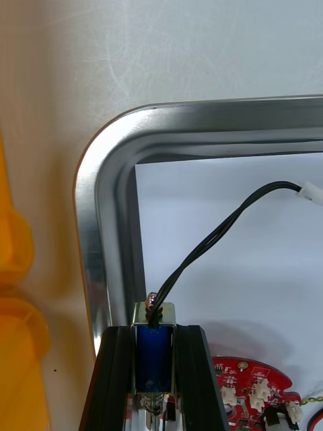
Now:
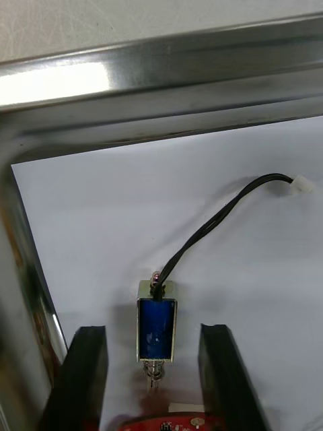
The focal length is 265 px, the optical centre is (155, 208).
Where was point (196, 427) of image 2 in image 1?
[241, 370]
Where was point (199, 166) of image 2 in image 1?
[265, 177]
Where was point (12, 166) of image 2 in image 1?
[136, 165]
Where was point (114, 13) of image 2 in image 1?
[220, 66]
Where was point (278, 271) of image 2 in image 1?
[312, 260]
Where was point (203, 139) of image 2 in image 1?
[271, 158]
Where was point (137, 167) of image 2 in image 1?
[221, 174]
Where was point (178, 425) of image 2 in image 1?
[227, 367]
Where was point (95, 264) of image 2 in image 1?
[179, 242]
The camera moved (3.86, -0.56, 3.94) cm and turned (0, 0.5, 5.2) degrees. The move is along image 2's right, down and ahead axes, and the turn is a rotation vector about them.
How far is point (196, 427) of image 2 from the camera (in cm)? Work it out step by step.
Match in image 1: (241, 370)
Lens distortion: small
With the camera's turn undone = (241, 370) rotated by (0, -0.5, -5.2) degrees = (253, 361)
Disparity in y = 361 - 427 = -66 px
Pixels from centre = 361 - 208 = 153 px
Depth = (focal length * move down - pixels from centre * move ahead) / disparity = (265 * (-0.56) - 153 * 3.94) / (-66) = (-148.4 - 602.82) / (-66) = -751.22 / (-66) = 11.4 cm
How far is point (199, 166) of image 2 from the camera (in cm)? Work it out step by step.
Match in image 1: (265, 177)
Lens distortion: small
With the camera's turn undone = (265, 177) rotated by (0, -0.5, -5.2) degrees = (259, 167)
Disparity in x = 259 - 199 = 60 px
Pixels from centre = 259 - 155 = 104 px
Depth = (focal length * move right - pixels from centre * move ahead) / disparity = (265 * 3.86 - 104 * 3.94) / 60 = (1022.9 - 409.76) / 60 = 613.14 / 60 = 10.2 cm
